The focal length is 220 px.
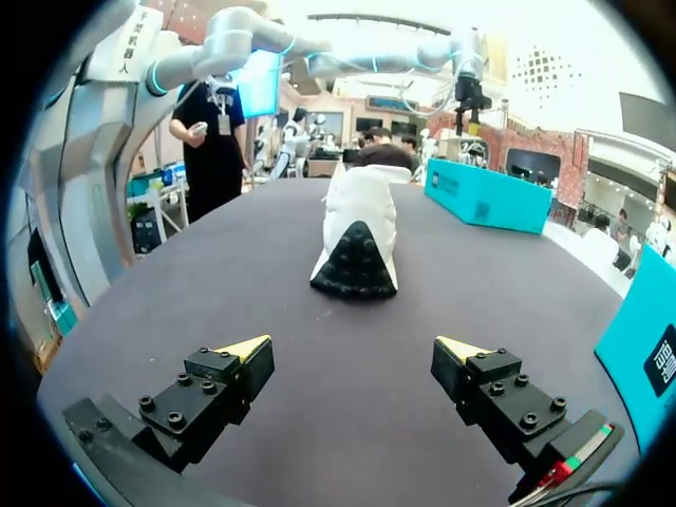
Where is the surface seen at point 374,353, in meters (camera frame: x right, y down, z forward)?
(0.016, 0.073, 0.161)

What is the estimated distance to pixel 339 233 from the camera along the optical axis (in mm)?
204

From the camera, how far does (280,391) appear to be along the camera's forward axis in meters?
0.12

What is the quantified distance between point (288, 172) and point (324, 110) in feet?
13.26

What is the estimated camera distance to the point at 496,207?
1.514 feet

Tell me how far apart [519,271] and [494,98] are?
7.00m

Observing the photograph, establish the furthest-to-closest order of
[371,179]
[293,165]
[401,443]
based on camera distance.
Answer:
[293,165] → [371,179] → [401,443]

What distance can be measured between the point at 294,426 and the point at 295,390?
28 millimetres

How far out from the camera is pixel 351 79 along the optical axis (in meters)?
5.16

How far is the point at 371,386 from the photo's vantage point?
134 mm

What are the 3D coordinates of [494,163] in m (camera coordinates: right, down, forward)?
(4.133, -2.823, 5.115)

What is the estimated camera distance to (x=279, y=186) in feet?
2.59

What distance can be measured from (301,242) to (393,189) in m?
0.59

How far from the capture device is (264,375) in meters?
0.10

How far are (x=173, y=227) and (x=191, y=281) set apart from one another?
1933 mm

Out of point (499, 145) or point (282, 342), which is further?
point (499, 145)

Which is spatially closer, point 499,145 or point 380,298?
point 380,298

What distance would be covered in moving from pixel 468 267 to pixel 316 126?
14.863 feet

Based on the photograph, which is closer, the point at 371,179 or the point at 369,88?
the point at 371,179

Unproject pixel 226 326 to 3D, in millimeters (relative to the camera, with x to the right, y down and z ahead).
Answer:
(-113, 60, 169)

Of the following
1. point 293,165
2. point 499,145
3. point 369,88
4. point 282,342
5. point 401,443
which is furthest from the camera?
point 369,88

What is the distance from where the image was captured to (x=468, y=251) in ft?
1.12

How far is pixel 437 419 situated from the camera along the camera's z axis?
108mm
